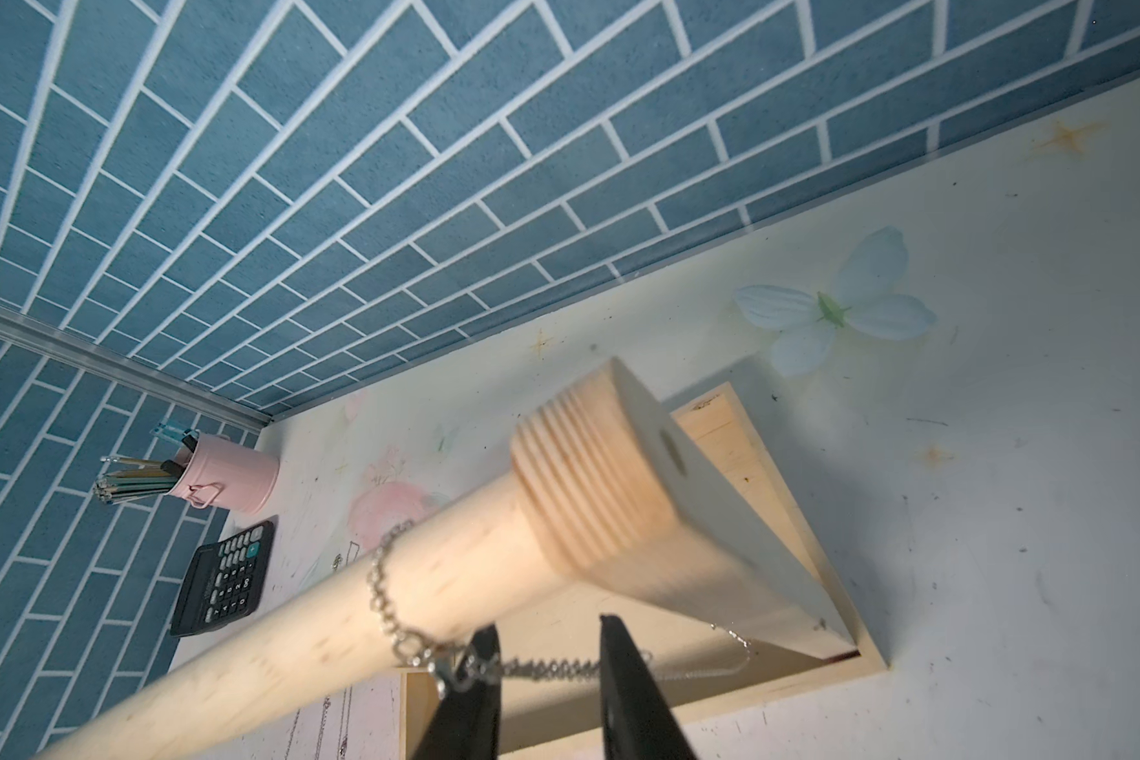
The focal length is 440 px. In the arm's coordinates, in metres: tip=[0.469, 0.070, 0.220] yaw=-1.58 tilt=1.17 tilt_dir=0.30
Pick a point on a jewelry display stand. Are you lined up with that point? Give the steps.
Jewelry display stand: at (287, 629)
Spot straight below the gripper: (540, 634)
Gap right in the image ≈ -0.023 m
Gap up in the image ≈ -0.002 m
Image right, in the arm's axes = (cos(yaw), sin(yaw)) = (cos(-1.58), sin(-1.58)) = (-0.009, -1.000)
Image up, in the arm's axes = (-sin(yaw), cos(yaw)) = (1.000, -0.009)
Move = gap right · image right + gap up · image up = -0.023 · (-0.009, -1.000) + (-0.002) · (1.000, -0.009) = (-0.002, 0.023) m
New position = tip + move = (0.469, 0.070) + (-0.002, 0.023) = (0.467, 0.093) m
Length of the move = √((-0.002)² + 0.023²) = 0.023 m
Lined up (within 0.02 m)? 0.023 ≥ 0.02, so no
